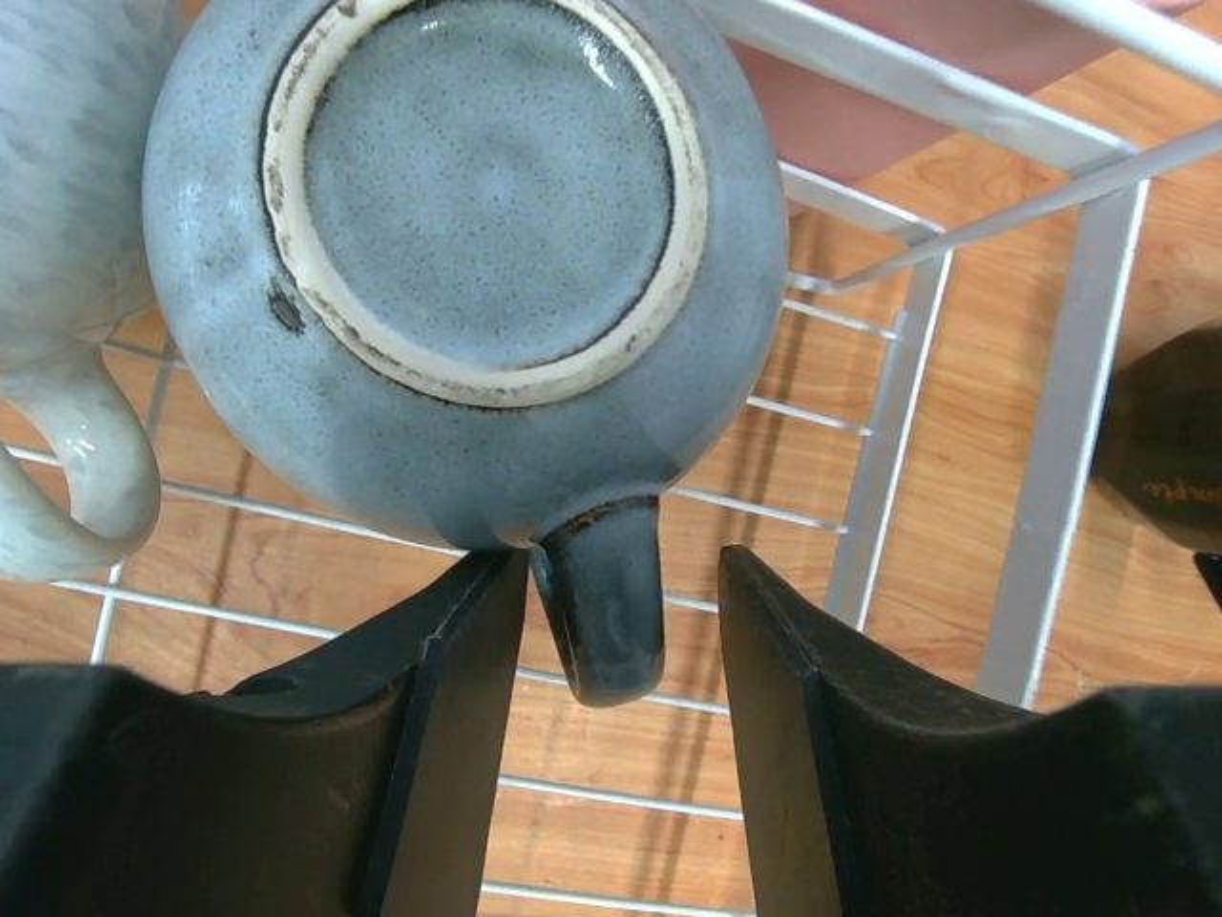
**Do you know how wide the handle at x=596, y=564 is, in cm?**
1.8 cm

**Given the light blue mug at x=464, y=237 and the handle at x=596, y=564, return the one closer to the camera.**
The light blue mug

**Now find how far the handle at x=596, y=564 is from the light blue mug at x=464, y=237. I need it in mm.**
49 mm

